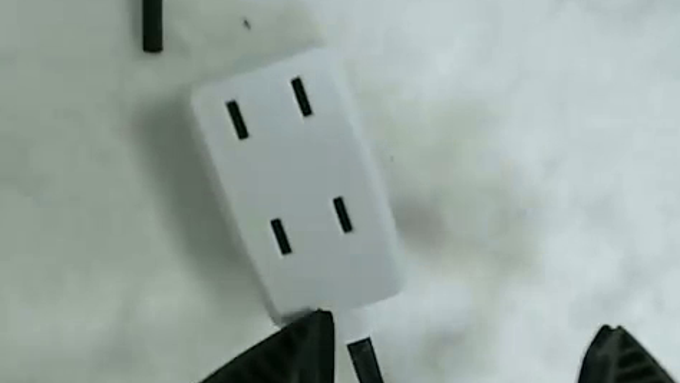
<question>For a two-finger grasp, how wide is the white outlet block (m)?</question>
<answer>0.028 metres</answer>
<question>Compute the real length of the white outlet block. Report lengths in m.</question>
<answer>0.045 metres</answer>
